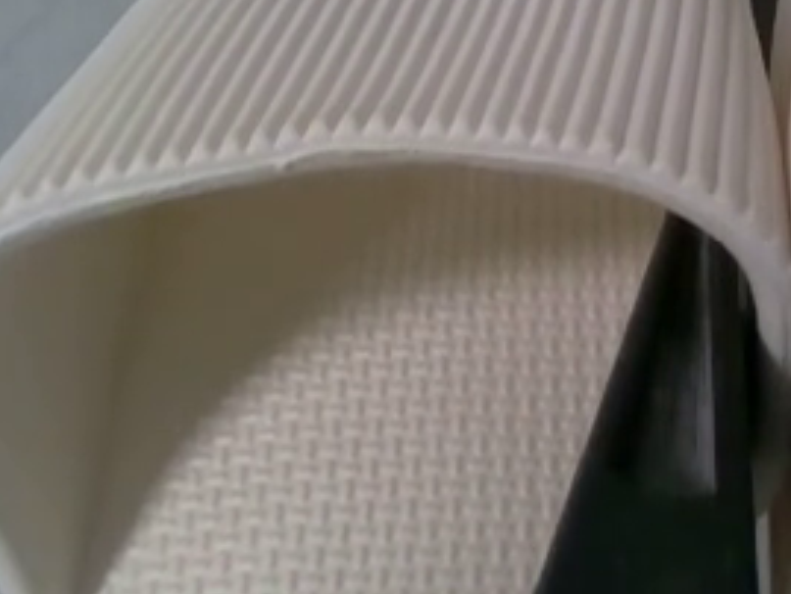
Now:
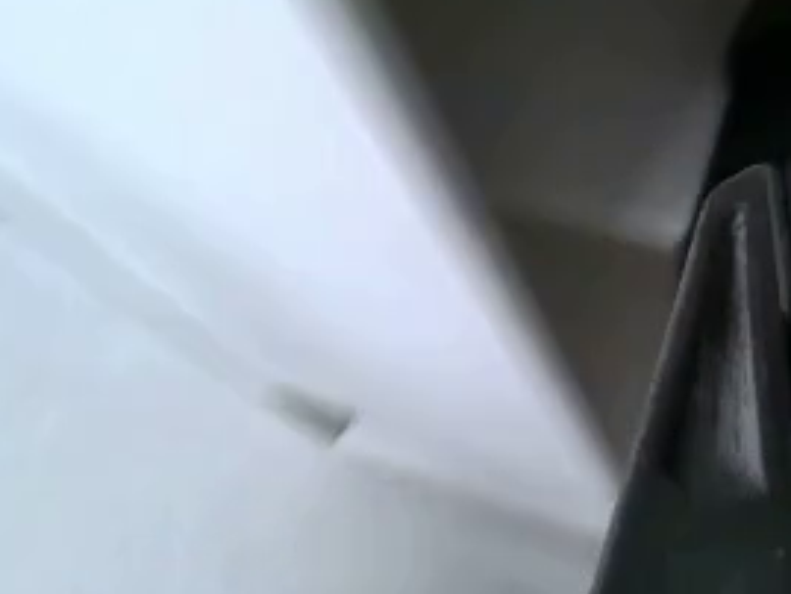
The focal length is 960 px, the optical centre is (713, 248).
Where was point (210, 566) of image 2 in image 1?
hidden
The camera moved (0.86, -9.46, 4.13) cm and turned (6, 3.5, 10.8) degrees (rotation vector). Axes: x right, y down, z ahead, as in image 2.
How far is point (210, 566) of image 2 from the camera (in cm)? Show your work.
Match in image 1: hidden, so can't triangulate
Depth by eye ≈ 82.7 cm
